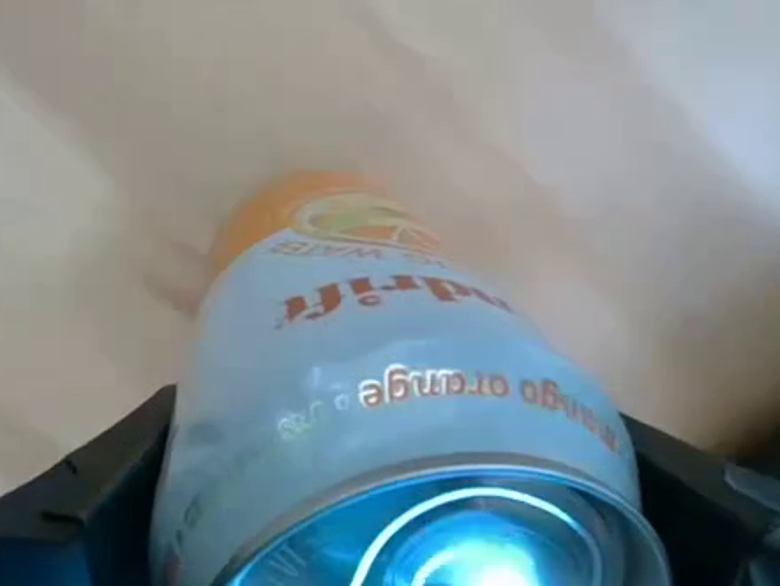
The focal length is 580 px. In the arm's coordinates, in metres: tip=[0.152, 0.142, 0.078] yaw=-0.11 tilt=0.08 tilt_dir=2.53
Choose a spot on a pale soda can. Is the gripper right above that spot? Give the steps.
Pale soda can: at (394, 406)
Going straight down, the gripper lands at: (395, 416)
Gap right in the picture: about -0.002 m
Gap up in the picture: about 0.023 m
Picture right, in the arm's axes = (cos(yaw), sin(yaw)) = (cos(-0.11), sin(-0.11)) = (0.994, -0.110)
Picture up, in the arm's axes = (-sin(yaw), cos(yaw)) = (0.110, 0.994)
Move = gap right * picture right + gap up * picture up = -0.002 * (0.994, -0.110) + 0.023 * (0.110, 0.994) = (0.001, 0.023) m
Goal = tip + move = (0.152, 0.142) + (0.001, 0.023) = (0.153, 0.165) m
Length of the move = sqrt(0.001^2 + 0.023^2) = 0.023 m
Lined up (within 0.02 m)? 0.023 >= 0.02, so no
